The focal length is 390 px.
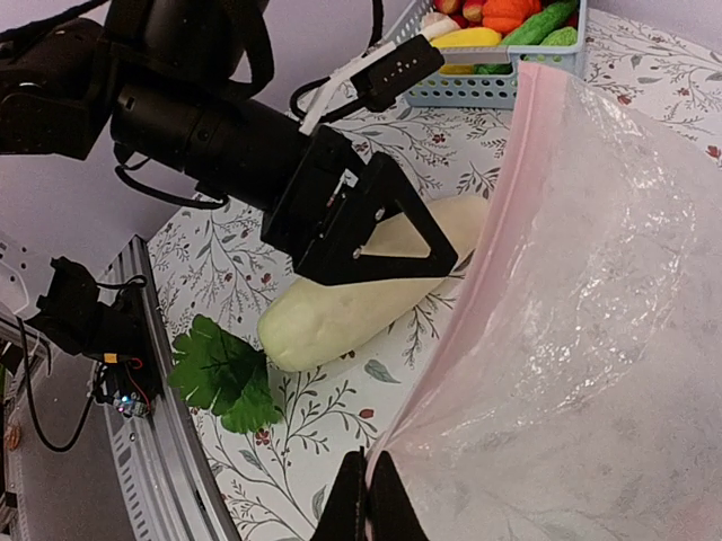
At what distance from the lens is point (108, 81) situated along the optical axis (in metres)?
0.148

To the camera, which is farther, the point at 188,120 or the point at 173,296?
the point at 173,296

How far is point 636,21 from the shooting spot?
34.0 centimetres

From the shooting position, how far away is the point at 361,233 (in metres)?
0.177

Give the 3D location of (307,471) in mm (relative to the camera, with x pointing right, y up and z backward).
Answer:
(-42, -154, -262)

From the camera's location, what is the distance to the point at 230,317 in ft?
1.234

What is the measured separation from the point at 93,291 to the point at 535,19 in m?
0.572

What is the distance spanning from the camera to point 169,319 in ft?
1.376

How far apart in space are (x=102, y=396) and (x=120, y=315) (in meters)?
0.102

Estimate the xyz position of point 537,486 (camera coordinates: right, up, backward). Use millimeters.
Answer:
(108, -134, -194)

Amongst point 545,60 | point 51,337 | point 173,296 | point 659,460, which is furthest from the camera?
point 173,296

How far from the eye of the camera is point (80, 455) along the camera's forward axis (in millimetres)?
379

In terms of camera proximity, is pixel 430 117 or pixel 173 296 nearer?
pixel 430 117

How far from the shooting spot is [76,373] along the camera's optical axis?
46.8 cm

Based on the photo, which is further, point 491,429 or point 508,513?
point 491,429

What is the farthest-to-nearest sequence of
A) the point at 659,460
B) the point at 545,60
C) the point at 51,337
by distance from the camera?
the point at 51,337 > the point at 545,60 > the point at 659,460

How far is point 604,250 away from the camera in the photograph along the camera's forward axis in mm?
244

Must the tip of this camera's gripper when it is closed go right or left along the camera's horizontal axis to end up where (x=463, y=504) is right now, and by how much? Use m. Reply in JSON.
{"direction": "right", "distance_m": 0.063}

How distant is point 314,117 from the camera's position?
19.0 cm

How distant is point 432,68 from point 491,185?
146 mm

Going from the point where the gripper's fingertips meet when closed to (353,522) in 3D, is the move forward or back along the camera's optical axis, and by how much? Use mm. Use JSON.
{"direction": "back", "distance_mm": 31}

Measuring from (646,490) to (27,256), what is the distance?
0.540 m

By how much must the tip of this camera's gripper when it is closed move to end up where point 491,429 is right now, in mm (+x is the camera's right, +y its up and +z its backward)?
(82, -52, -132)

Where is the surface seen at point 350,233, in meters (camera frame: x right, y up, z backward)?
(-0.005, 0.016, -0.174)

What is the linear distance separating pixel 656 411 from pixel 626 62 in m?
0.367

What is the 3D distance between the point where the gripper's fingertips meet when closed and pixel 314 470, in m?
0.198

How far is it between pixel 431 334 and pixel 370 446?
93mm
